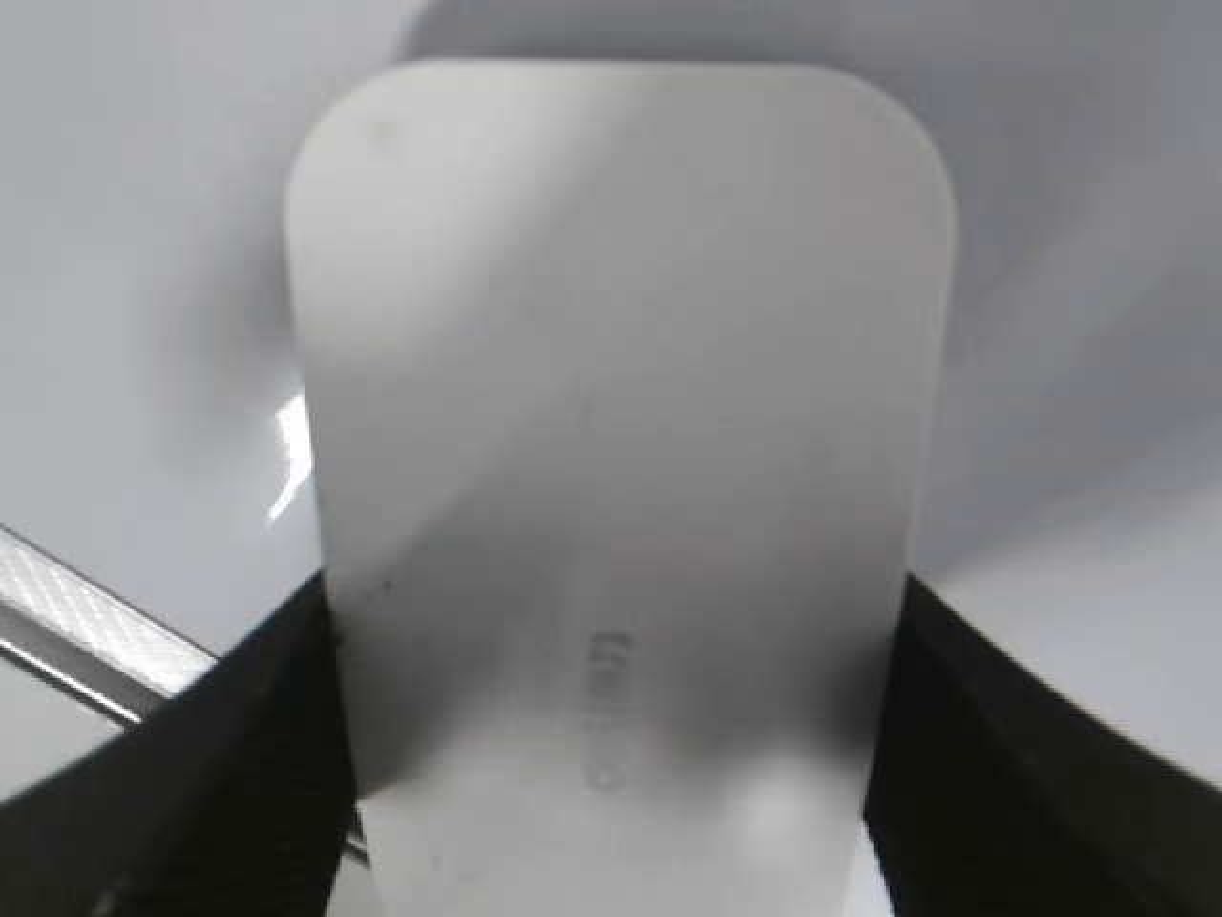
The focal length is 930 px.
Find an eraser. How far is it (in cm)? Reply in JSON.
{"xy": [613, 438], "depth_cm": 9.9}
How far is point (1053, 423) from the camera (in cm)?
13.1
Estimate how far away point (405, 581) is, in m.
0.105
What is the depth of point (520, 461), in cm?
10.0
